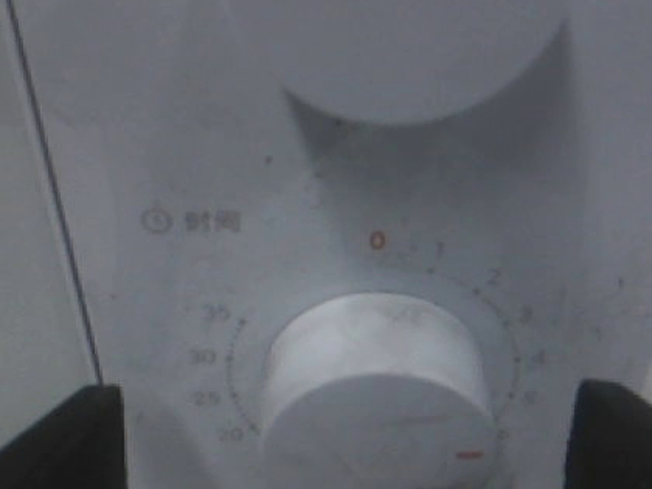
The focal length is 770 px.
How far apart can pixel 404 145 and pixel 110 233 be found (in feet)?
0.148

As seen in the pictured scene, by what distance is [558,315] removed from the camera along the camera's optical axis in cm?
12.2

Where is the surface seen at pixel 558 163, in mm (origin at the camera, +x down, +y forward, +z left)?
(-11, 106, -32)

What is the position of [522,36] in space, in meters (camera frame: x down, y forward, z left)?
(-0.022, 0.080, -0.020)

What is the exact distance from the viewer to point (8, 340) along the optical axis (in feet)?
0.422

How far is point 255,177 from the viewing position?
0.108 meters

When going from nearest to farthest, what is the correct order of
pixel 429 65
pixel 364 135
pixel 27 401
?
pixel 429 65
pixel 364 135
pixel 27 401

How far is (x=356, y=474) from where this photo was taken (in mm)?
119

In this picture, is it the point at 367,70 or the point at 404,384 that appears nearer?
the point at 367,70

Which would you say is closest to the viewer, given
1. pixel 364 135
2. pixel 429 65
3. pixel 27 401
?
pixel 429 65

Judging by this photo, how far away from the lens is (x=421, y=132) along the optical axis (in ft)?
0.340

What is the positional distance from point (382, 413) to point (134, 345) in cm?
4.3

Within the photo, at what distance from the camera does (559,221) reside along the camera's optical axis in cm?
11.2

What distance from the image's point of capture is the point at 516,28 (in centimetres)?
8.0

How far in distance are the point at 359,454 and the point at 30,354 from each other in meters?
0.057

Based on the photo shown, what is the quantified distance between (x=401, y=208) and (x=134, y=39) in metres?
0.042

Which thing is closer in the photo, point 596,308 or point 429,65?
point 429,65

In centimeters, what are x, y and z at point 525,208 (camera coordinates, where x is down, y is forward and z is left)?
(-0.5, 11.0, -2.9)

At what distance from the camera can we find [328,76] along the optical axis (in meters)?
0.083

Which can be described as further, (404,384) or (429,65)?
(404,384)

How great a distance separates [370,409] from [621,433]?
0.034 m

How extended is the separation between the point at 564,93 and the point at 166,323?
2.73 inches

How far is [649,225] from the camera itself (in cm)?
11.2
